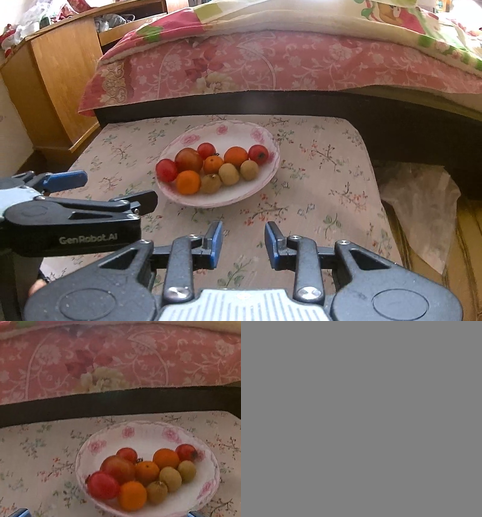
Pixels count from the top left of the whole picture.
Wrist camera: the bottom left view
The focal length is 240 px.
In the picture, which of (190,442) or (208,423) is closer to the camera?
(190,442)

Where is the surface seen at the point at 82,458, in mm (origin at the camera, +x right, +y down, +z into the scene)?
(-49, 51, 302)

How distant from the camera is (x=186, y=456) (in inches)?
11.99

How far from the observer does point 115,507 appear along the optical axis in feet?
0.81

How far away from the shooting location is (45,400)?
1.321 ft

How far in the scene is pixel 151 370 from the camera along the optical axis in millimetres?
415

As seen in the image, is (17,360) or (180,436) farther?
(17,360)

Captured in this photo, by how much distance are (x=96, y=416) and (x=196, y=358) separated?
0.703ft

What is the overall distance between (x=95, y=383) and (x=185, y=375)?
16.4 centimetres

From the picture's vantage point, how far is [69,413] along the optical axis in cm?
42.2

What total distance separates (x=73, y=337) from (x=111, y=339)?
6.6 cm

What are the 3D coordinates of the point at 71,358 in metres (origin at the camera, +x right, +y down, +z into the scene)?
(-0.081, -0.104, 0.389)

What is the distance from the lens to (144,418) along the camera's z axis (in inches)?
17.03

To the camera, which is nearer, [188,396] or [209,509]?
[209,509]

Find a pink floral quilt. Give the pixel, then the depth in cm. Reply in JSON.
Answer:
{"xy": [95, 360], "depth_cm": 39.7}

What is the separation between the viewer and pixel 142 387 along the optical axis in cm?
42.2

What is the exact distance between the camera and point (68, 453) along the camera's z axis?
35.3 centimetres

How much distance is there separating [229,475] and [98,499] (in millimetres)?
191
